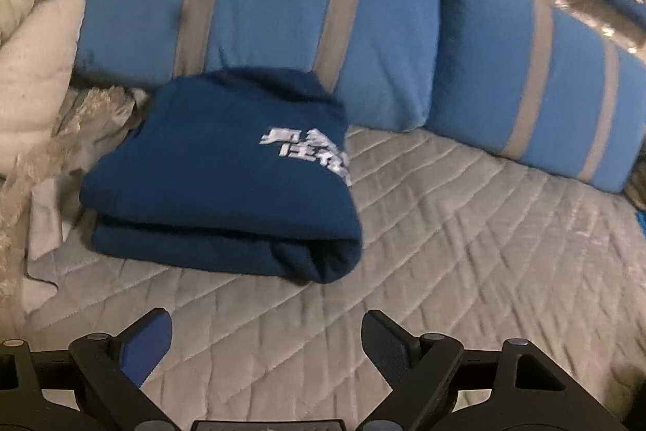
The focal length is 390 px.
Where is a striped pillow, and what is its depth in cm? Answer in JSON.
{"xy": [531, 86], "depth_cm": 54.0}
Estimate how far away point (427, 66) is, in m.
0.551
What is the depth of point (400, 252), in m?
0.403
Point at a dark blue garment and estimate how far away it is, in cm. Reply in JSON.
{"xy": [194, 192], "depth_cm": 30.8}
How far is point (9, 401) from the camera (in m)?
0.062
